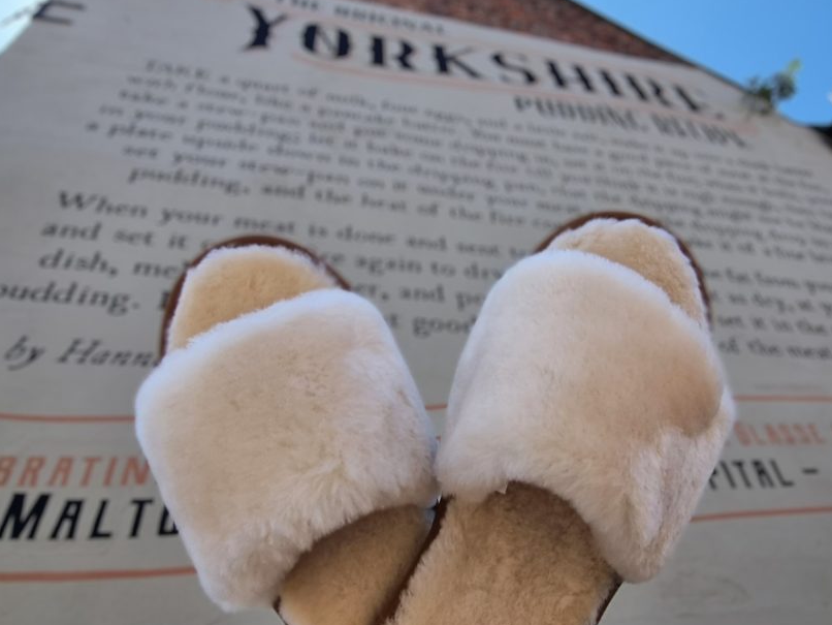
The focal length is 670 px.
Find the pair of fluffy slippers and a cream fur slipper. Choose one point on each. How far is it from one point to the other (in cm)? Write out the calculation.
Pair of fluffy slippers: pixel (505, 472), depth ≈ 24.6 cm
Cream fur slipper: pixel (544, 506), depth ≈ 28.2 cm
Offset in the image plane ≈ 2.7 cm
Depth offset = 28.2 - 24.6 = 3.6 cm
Total distance = √(offset in the image plane² + depth offset²) = √(2.7² + 3.6²) = 4.5 cm
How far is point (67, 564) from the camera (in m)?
0.421
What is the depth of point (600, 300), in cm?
27.6
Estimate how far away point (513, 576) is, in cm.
27.0
